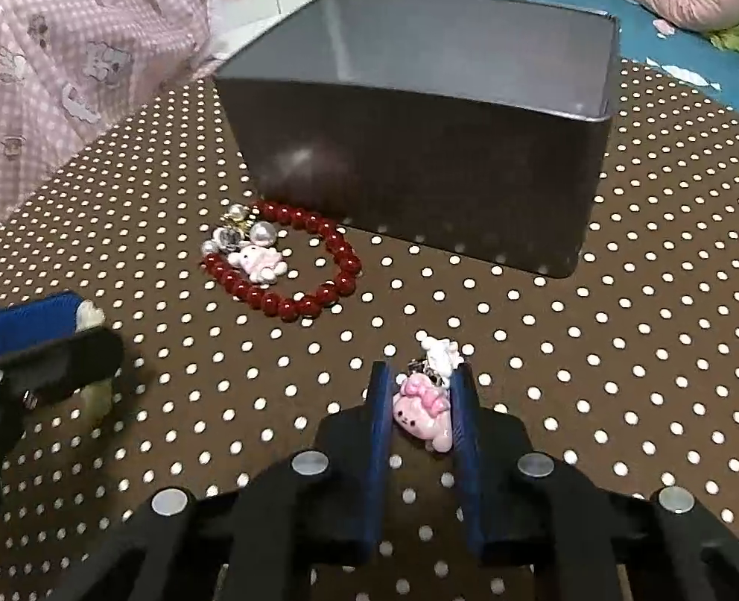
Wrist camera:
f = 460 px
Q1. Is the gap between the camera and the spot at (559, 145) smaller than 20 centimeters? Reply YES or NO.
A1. YES

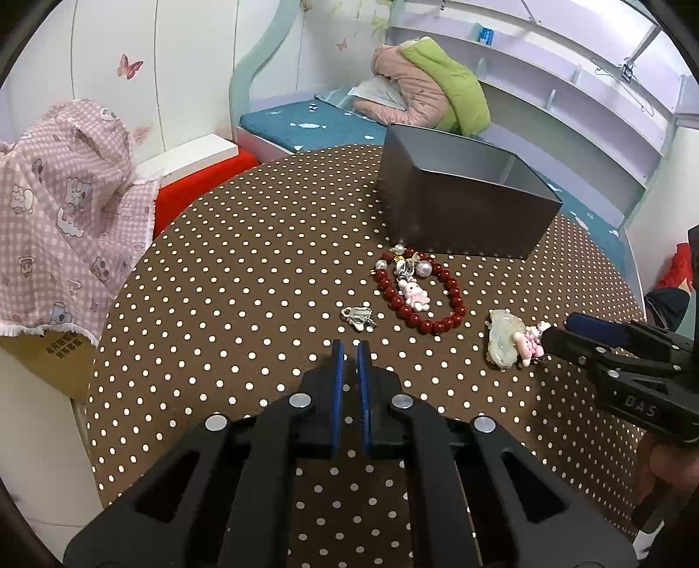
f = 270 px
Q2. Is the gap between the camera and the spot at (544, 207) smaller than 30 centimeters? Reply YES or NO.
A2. YES

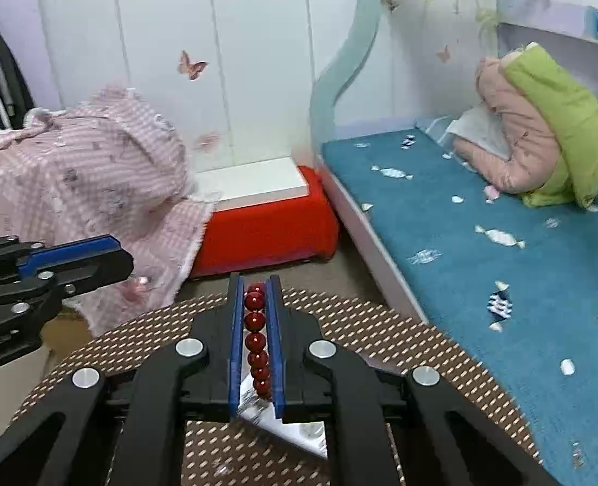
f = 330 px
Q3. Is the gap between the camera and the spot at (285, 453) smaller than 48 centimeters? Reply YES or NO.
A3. YES

